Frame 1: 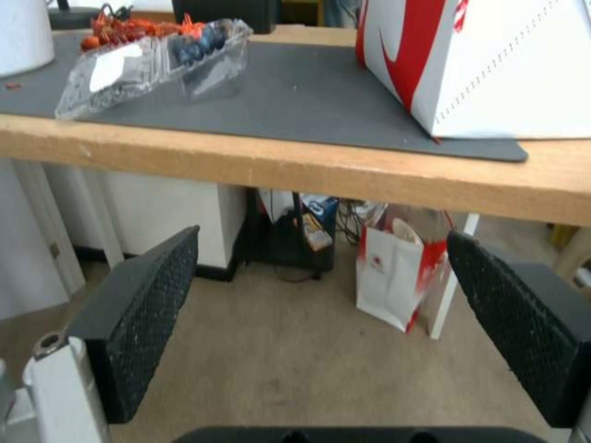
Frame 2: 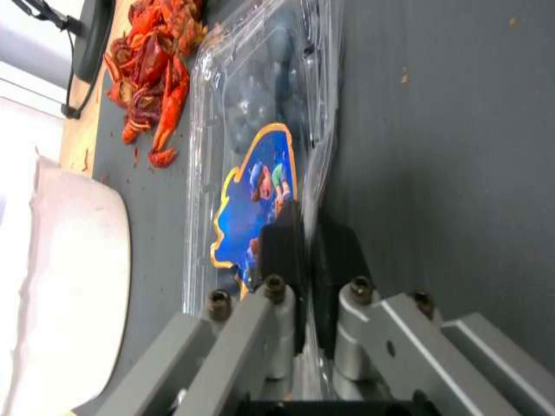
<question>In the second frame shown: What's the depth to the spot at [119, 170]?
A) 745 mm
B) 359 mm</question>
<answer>B</answer>
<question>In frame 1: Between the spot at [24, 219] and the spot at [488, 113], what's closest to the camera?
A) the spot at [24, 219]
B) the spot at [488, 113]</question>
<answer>B</answer>
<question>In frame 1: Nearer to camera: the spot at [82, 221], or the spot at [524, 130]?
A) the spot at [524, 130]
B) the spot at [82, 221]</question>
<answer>A</answer>
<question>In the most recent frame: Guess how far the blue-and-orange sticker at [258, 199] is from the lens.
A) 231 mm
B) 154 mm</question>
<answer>B</answer>
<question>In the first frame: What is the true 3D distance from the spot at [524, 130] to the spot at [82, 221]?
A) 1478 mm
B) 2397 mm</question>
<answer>A</answer>
